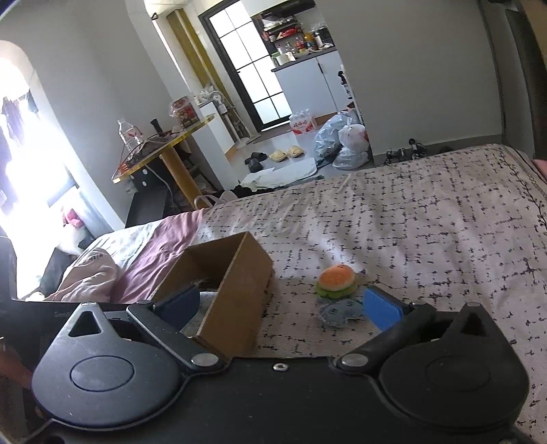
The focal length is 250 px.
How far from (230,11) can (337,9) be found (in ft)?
7.279

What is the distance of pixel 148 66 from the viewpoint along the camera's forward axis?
52.71 inches

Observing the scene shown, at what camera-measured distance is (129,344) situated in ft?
0.183

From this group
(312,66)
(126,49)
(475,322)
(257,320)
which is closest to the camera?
(475,322)

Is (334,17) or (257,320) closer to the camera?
(257,320)

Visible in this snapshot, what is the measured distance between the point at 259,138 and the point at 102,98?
2.062 m

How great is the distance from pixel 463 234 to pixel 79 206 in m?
2.712

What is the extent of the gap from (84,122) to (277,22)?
89.27 inches

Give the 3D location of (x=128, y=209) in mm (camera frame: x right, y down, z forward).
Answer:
(-1092, -108, 1587)

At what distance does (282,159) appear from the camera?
217.2 centimetres

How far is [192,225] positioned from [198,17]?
3213 mm

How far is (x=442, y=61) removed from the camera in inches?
37.27

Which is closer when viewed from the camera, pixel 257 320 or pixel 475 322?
pixel 475 322

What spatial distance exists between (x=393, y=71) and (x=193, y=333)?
144.2 cm

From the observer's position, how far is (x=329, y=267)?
366 mm

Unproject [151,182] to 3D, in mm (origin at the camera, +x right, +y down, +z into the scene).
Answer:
(-800, -265, 1421)

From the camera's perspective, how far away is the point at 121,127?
0.929 metres

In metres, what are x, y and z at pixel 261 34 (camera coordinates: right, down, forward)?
(-0.237, -2.253, 2.397)

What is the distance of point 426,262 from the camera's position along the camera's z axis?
32.0cm

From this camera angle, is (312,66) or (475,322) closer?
(475,322)

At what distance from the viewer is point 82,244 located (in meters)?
1.942

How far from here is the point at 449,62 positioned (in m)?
0.932

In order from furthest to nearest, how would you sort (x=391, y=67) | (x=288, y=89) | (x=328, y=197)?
1. (x=288, y=89)
2. (x=391, y=67)
3. (x=328, y=197)
